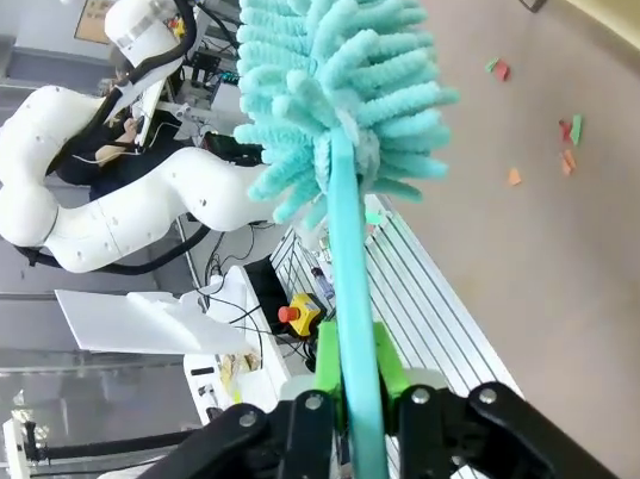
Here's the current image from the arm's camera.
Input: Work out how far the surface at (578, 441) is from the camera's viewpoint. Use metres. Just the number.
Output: 0.42
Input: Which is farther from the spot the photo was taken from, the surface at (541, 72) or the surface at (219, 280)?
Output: surface at (219, 280)
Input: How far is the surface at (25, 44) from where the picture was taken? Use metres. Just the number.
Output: 4.24
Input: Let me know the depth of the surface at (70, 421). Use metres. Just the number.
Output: 2.29
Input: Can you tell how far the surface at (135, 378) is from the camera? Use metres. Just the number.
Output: 2.74
